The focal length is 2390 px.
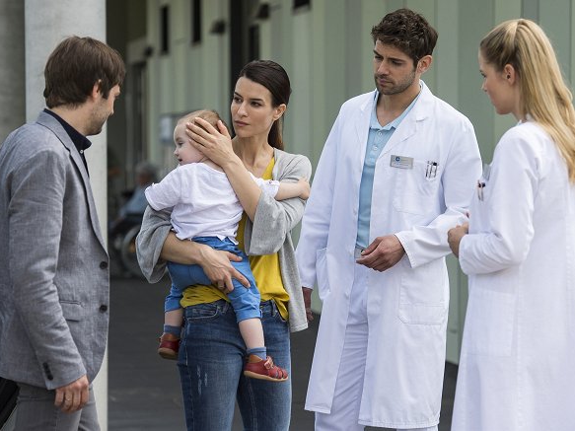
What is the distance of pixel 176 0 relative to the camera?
37.3 meters

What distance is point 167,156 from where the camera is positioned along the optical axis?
38578 mm

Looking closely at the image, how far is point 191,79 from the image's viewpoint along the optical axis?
3514cm

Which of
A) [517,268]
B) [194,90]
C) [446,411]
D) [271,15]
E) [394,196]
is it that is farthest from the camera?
[194,90]

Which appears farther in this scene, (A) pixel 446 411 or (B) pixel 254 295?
(A) pixel 446 411

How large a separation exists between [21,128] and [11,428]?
7.22 ft

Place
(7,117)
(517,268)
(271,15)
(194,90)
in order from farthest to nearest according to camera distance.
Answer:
(194,90) > (271,15) > (7,117) > (517,268)

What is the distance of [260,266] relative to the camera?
7.91m

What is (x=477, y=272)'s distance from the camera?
285 inches

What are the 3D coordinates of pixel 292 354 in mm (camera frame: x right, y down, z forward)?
(39, 1086, 18710)

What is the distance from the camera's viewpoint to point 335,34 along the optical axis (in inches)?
889

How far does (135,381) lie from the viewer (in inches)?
646

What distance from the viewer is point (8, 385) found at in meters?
8.63

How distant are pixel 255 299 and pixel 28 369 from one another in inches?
44.5

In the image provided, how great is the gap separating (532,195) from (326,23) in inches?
636

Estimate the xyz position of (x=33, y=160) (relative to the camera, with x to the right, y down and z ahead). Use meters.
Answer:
(-0.70, -0.15, 6.57)

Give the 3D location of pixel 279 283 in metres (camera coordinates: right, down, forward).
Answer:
(-0.03, 0.23, 7.96)

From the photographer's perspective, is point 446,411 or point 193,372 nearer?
point 193,372

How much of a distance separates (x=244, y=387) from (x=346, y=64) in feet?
47.1

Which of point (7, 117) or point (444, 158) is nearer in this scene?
point (444, 158)

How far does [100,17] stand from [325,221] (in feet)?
9.79

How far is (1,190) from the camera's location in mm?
6718

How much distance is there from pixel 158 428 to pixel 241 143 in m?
5.29
